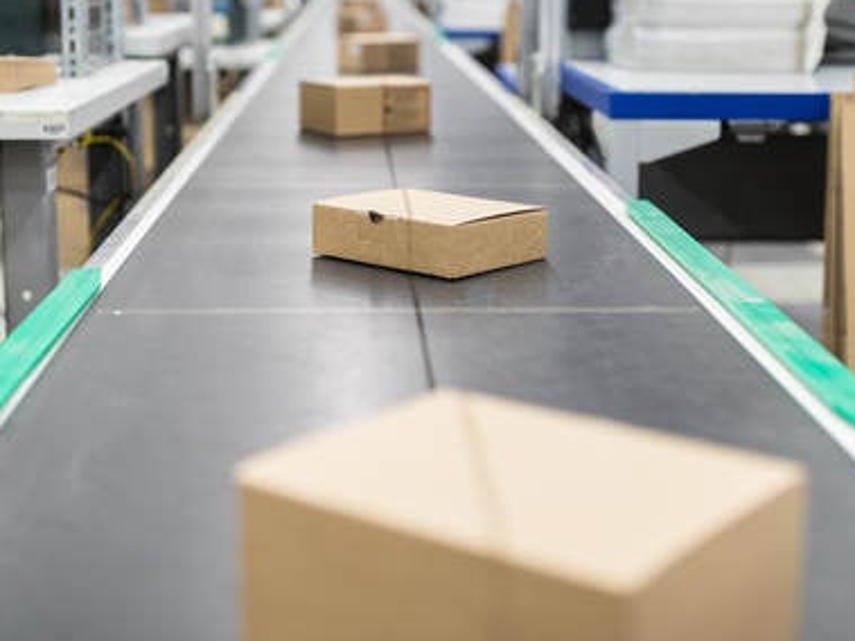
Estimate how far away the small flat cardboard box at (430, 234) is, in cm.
146.7
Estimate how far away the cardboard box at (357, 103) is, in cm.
258.8
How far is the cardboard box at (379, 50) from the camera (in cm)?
348.8
